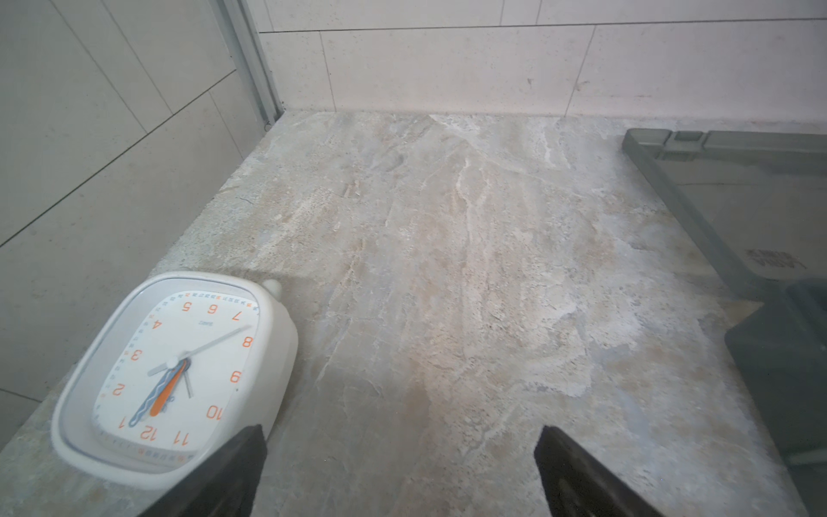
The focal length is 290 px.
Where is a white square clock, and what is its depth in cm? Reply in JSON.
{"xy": [182, 374], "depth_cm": 14.1}
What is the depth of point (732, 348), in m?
0.158
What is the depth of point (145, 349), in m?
0.148
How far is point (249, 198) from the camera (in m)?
0.284
